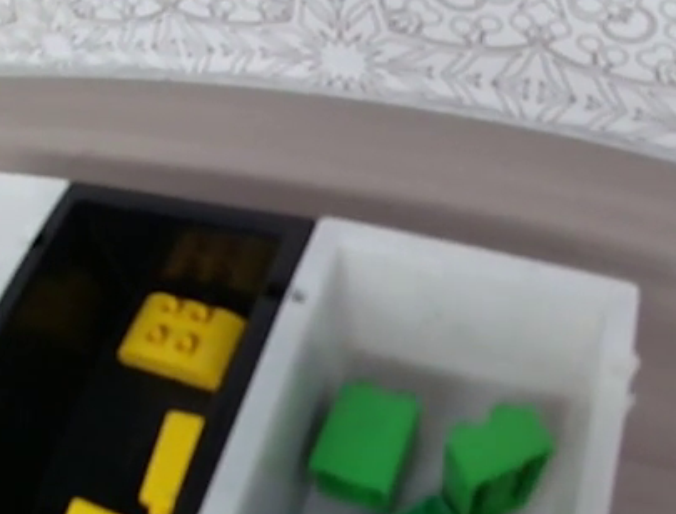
The distance separating the black bin at <5, 476> and the spot at <641, 62> is roughly 39 cm.
When the spot at <72, 67> and the black bin at <5, 476> are compared by distance to the camera, the closer is the black bin at <5, 476>.
The distance between the lens and the spot at <635, 97> is 38 cm.
The estimated depth of the spot at <625, 366> from the camera is 21 cm.
Of the pair the spot at <625, 105> and the spot at <361, 503>, the one farther out is the spot at <625, 105>.
